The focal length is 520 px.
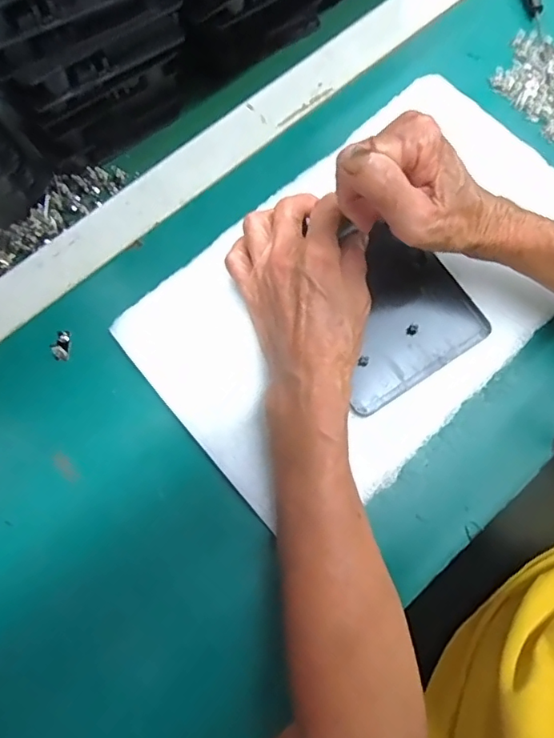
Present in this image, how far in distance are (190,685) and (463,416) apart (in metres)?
0.240

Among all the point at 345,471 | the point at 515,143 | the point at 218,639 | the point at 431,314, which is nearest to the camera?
the point at 345,471

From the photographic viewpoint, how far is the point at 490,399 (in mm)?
352

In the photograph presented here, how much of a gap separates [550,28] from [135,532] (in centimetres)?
49.3

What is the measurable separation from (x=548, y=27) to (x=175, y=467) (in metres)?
0.448

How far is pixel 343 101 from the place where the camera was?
40.7cm

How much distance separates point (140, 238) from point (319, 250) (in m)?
0.145

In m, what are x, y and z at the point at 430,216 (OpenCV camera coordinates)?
(0.082, -0.081, 0.280)

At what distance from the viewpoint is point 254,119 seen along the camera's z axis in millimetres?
407

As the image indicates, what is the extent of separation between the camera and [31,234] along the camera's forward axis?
38.4 cm

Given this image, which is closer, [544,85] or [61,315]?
[61,315]

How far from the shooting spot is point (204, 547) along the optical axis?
32.1 cm

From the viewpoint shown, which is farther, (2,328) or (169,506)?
(2,328)

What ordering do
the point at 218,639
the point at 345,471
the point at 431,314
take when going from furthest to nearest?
the point at 431,314 > the point at 218,639 > the point at 345,471

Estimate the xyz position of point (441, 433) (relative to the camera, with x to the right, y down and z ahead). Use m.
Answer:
(0.108, 0.042, 0.343)

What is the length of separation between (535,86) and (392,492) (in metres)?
0.332

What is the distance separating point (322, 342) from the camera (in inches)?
11.82

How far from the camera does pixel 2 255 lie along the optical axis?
1.247ft

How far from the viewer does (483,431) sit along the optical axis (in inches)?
13.77

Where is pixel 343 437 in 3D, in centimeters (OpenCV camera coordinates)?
(3.7, 3.8, 29.3)

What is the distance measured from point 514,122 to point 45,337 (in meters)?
0.384

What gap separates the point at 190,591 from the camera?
32.2cm
